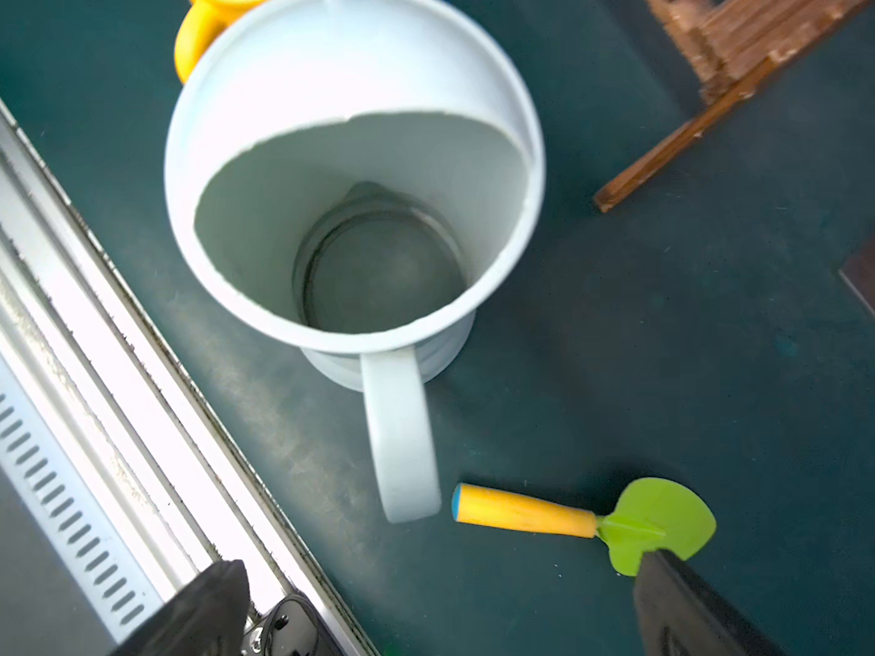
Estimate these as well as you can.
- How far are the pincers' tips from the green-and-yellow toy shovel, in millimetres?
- About 297 millimetres
